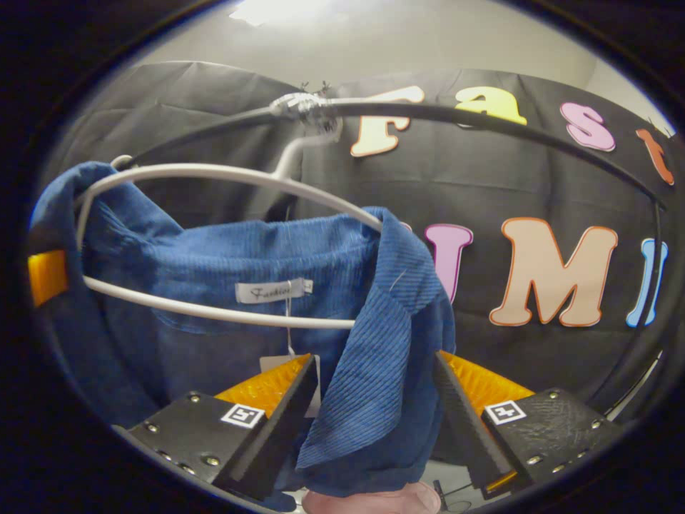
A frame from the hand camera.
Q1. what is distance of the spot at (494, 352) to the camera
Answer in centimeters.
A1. 44.5 centimeters

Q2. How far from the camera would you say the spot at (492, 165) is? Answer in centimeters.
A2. 45.1 centimeters

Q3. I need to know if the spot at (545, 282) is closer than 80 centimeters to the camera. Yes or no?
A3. yes

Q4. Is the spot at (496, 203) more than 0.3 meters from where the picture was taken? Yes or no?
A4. yes

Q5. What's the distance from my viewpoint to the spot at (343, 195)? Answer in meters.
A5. 0.701 meters

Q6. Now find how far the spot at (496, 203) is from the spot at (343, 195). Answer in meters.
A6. 0.453 meters

